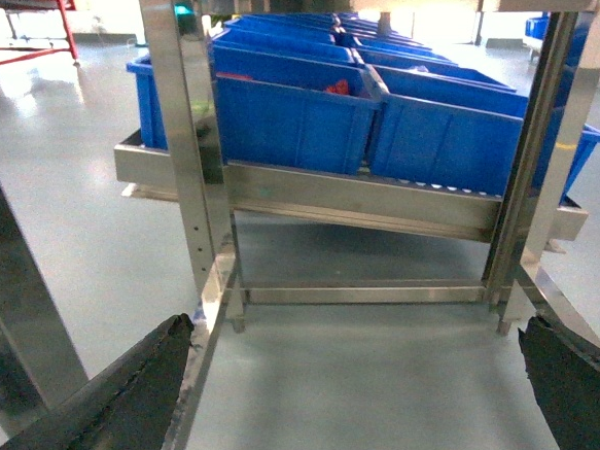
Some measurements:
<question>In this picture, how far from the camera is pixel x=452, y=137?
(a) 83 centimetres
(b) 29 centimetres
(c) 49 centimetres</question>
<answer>a</answer>
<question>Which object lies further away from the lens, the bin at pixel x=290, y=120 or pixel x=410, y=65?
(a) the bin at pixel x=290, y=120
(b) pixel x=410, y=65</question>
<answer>b</answer>
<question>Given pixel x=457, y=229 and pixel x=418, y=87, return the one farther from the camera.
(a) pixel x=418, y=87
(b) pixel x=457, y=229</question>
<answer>a</answer>
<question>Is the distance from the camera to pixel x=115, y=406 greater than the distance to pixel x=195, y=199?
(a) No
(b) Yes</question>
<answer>a</answer>
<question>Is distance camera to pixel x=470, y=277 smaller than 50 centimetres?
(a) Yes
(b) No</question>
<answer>b</answer>
